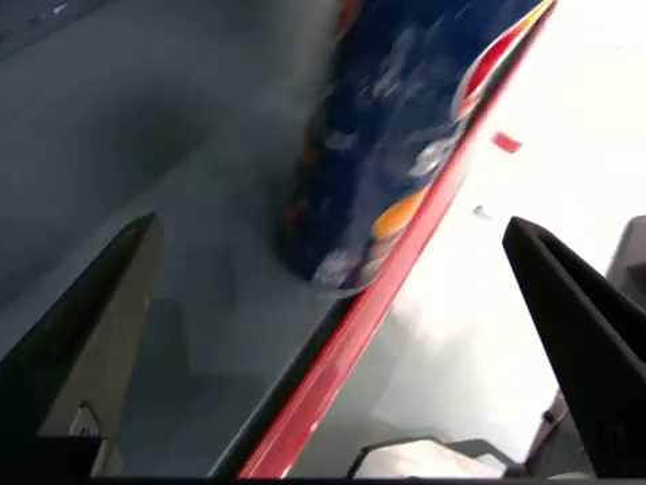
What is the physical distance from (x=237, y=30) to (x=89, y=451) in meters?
0.363

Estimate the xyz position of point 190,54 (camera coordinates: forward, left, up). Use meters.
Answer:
(0.335, 0.101, 0.143)

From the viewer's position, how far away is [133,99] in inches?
11.82

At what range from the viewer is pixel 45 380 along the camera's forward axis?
0.230 ft

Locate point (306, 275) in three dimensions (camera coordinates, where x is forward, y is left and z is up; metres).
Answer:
(0.250, 0.010, -0.019)

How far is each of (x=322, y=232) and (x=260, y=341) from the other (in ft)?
0.221

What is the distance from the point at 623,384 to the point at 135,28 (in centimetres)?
37.8

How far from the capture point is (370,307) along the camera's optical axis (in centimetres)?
26.8

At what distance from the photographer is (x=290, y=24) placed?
1.246 ft

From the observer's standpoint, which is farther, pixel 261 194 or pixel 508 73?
pixel 508 73

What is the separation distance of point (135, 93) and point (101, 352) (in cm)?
26.8

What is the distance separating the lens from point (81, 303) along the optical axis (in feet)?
0.283

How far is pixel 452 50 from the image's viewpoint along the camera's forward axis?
0.128 meters

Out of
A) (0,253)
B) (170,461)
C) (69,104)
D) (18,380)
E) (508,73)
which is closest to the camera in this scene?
(18,380)

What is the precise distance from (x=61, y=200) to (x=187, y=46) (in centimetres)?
16.1

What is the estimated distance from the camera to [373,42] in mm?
136

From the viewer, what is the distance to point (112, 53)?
320 mm

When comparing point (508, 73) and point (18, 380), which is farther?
point (508, 73)

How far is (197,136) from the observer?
29.4 centimetres

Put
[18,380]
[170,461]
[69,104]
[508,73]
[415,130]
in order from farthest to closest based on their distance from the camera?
[508,73]
[69,104]
[170,461]
[415,130]
[18,380]

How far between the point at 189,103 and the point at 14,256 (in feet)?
0.490

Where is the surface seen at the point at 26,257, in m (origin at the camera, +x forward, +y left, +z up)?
(0.229, 0.159, -0.008)

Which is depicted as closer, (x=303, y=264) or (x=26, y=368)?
(x=26, y=368)
